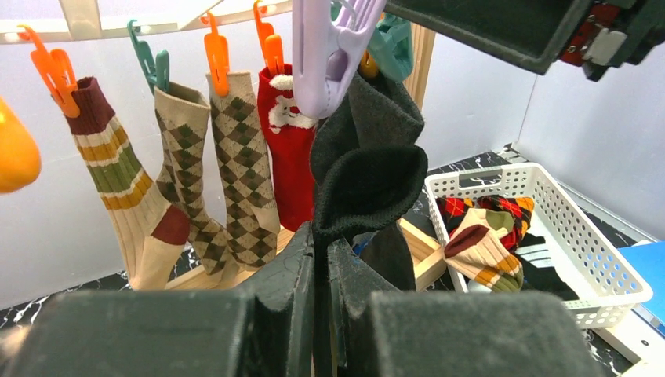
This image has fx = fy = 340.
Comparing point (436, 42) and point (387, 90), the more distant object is point (436, 42).
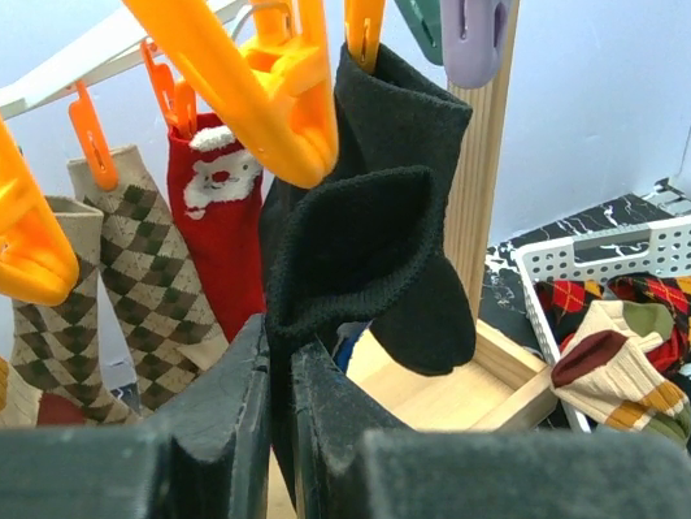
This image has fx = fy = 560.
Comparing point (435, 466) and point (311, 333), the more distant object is point (311, 333).
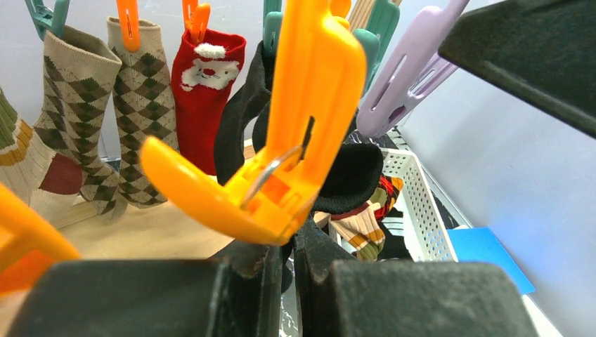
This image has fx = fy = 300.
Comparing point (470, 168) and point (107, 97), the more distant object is point (470, 168).
